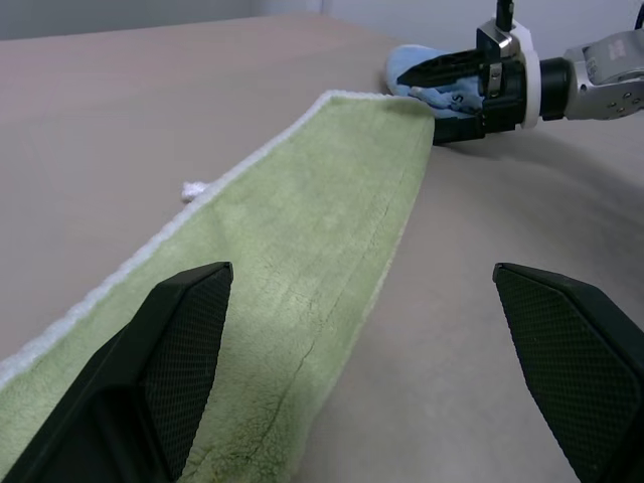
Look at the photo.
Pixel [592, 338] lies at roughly 6.7 centimeters from the camera.
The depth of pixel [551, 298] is 7.9 centimeters.
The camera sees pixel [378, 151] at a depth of 32.9 centimeters.
